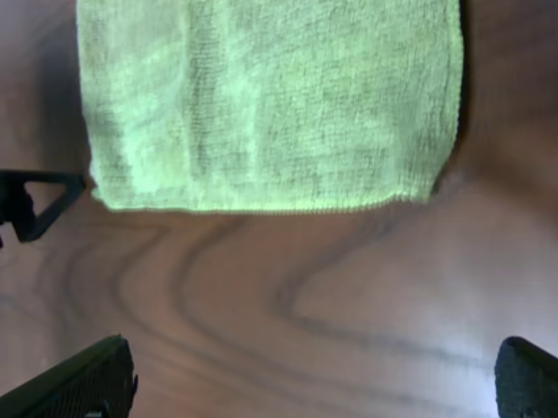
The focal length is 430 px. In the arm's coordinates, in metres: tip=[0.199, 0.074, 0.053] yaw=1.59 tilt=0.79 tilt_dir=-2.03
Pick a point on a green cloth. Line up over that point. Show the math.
Green cloth: pixel (270, 84)
Going straight down, the gripper lands at: (444, 302)
Gap right in the image ≈ -0.078 m
Gap up in the image ≈ 0.083 m
Image right, in the arm's axes = (cos(yaw), sin(yaw)) = (cos(1.59), sin(1.59)) = (-0.019, 1.000)
Image up, in the arm's axes = (-sin(yaw), cos(yaw)) = (-1.000, -0.019)
Move = gap right × image right + gap up × image up = -0.078 × (-0.019, 1.000) + 0.083 × (-1.000, -0.019) = (-0.082, -0.080) m
Target = tip + move = (0.199, 0.074) + (-0.082, -0.080) = (0.117, -0.006) m
Length of the move = √((-0.082)² + (-0.080)²) = 0.115 m
Already lined up (within 0.02 m)? 0.115 ≥ 0.02, so no
